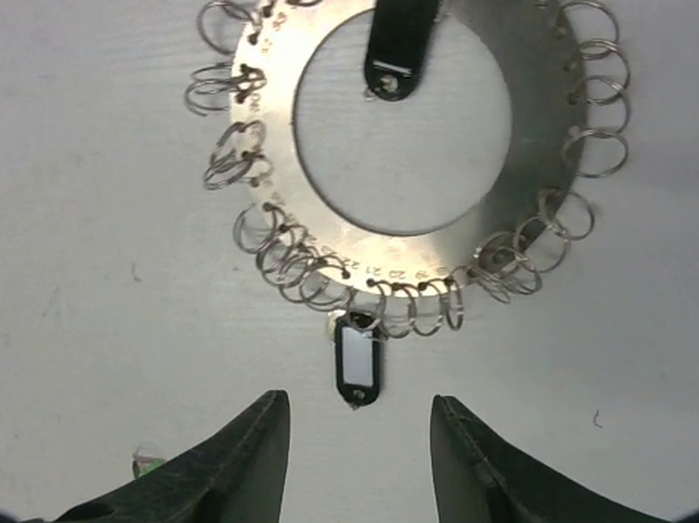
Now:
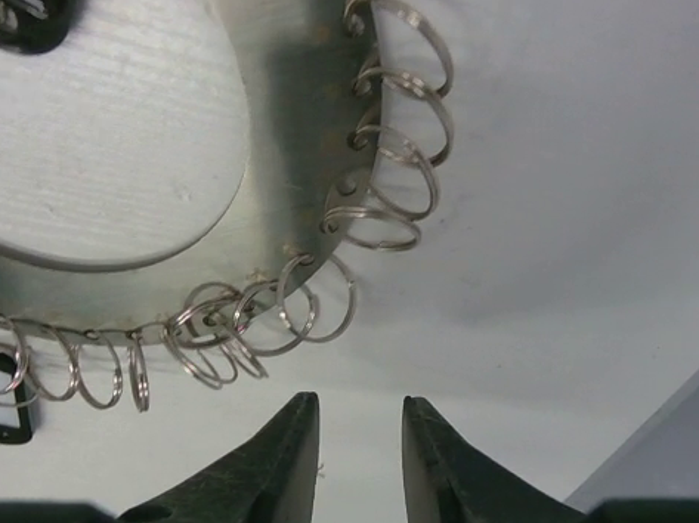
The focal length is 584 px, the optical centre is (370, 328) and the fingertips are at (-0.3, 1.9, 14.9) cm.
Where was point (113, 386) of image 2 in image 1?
[436, 321]
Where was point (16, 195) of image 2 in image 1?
[385, 192]
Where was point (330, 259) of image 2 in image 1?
[571, 192]
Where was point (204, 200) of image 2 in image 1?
[488, 167]
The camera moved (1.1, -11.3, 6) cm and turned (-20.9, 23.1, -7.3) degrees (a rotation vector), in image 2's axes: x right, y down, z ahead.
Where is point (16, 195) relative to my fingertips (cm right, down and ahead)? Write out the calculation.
In image 1: (385, 192)
Lens distortion: small
With the camera's turn undone = (385, 192) rotated by (20.9, -23.1, 7.3) degrees = (155, -104)
Shift in y = -104 - 195 = -299 px
Pixels from centre = -104 - 328 = -432 px
Depth = (focal length · move down - pixels from centre · move ahead) / shift = (584 · (-11.3) - (-432) · 6) / (-299) = (-6599.2 - (-2592)) / (-299) = -4007.2 / (-299) = 13.4 cm
Right of the camera = (x - centre x) · depth / focal length = (16 - 370) · 13.4 / 584 = -8.1 cm
Down from the camera = (y - centre y) · depth / focal length = (195 - 328) · 13.4 / 584 = -3.1 cm
Offset = (right, down, depth) - fingertips = (-8.1, -3.1, 13.4) - (-0.3, 1.9, 14.9) = (-7.8, -5.0, -1.5) cm
Between the fingers? no
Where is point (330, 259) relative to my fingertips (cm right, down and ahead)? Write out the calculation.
In image 1: (571, 192)
Lens distortion: small
With the camera's turn undone = (571, 192) rotated by (20.9, -23.1, 7.3) degrees = (369, -34)
Shift in y = -34 - 259 = -293 px
Pixels from centre = -34 - 328 = -362 px
Depth = (focal length · move down - pixels from centre · move ahead) / shift = (584 · (-11.3) - (-362) · 6) / (-293) = (-6599.2 - (-2172)) / (-293) = -4427.2 / (-293) = 15.1 cm
Right of the camera = (x - centre x) · depth / focal length = (330 - 370) · 15.1 / 584 = -1.0 cm
Down from the camera = (y - centre y) · depth / focal length = (259 - 328) · 15.1 / 584 = -1.8 cm
Offset = (right, down, depth) - fingertips = (-1.0, -1.8, 15.1) - (-0.3, 1.9, 14.9) = (-0.7, -3.7, 0.2) cm
Between the fingers? no
